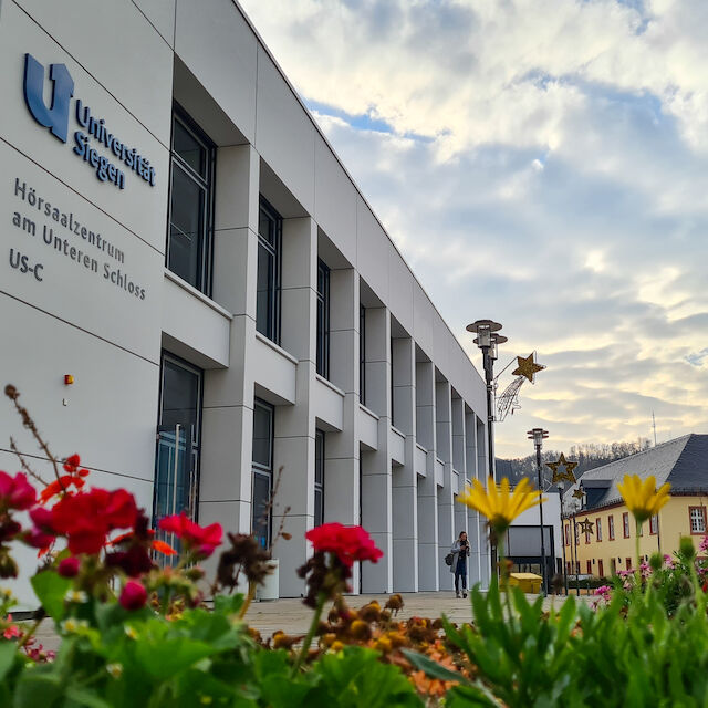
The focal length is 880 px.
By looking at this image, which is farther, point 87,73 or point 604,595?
point 87,73

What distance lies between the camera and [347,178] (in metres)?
22.8

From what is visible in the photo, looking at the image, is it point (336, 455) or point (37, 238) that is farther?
point (336, 455)

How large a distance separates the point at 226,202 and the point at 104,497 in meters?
14.9

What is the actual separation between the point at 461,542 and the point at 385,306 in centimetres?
726

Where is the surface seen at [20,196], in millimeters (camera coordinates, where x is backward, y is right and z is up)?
(-9828, -3737, 1766)

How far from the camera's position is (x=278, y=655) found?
5.95 ft

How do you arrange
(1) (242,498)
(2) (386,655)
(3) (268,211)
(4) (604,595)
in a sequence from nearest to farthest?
(2) (386,655) → (4) (604,595) → (1) (242,498) → (3) (268,211)

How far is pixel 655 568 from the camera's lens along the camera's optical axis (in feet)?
7.88

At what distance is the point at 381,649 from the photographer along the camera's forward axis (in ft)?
7.15

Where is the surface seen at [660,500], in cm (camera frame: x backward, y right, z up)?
(-216, 76, -36)

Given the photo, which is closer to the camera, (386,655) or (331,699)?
(331,699)

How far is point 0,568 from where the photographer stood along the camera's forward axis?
1733mm

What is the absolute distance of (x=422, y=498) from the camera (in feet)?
104

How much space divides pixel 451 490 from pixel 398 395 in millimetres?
7583

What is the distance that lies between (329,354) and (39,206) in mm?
12806

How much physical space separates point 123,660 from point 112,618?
16 centimetres

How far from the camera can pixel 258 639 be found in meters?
3.00

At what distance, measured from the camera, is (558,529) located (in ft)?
247

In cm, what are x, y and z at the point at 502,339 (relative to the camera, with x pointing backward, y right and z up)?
(-2412, 409, 41)

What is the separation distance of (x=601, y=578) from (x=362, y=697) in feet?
30.6

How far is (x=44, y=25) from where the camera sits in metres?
10.4

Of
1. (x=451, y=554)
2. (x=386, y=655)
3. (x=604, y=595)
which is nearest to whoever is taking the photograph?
(x=386, y=655)
